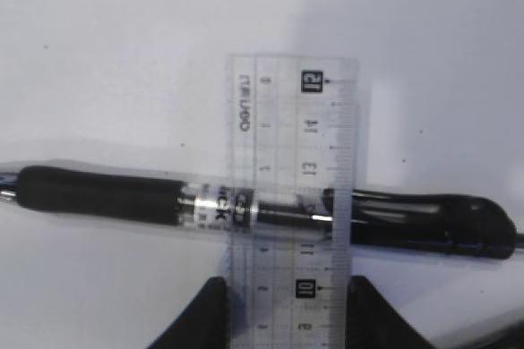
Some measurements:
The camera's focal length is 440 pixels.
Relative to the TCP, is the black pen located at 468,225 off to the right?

yes

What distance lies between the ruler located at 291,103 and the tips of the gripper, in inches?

2.0 in

